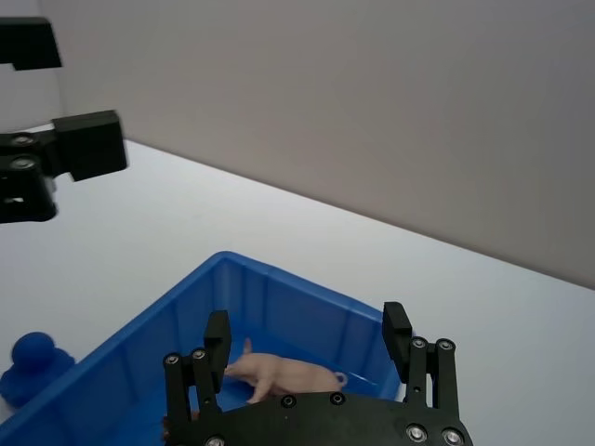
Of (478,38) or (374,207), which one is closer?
(478,38)

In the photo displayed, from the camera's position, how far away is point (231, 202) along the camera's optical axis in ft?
1.742

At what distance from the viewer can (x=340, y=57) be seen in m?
0.458

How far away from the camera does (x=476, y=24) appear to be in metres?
0.378

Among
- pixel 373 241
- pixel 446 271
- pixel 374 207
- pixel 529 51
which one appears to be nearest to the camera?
pixel 529 51

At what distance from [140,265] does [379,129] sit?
13.20 inches

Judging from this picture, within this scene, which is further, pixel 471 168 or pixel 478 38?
pixel 471 168

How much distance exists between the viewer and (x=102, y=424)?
241 millimetres

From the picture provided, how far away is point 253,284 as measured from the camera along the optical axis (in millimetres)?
314

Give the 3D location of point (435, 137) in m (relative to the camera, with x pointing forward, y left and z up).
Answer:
(0.447, -0.170, 0.105)

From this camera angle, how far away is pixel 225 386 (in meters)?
0.290

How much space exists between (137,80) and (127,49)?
49mm

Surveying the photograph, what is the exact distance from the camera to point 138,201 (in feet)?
1.665

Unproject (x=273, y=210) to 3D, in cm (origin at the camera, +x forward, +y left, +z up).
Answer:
(52.3, 3.2, 1.9)

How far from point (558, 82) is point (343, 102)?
0.234 meters

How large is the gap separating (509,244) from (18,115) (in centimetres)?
86.0

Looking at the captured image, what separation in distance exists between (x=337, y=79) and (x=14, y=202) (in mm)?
434

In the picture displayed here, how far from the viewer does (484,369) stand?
12.95 inches

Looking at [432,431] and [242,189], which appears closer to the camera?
[432,431]

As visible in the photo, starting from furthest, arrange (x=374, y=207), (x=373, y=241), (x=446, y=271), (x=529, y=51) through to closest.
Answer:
(x=374, y=207), (x=373, y=241), (x=446, y=271), (x=529, y=51)

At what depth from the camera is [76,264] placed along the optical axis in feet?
1.302

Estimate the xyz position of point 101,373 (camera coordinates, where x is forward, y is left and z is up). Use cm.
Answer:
(22.8, 12.2, -9.4)

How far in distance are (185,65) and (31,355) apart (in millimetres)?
460
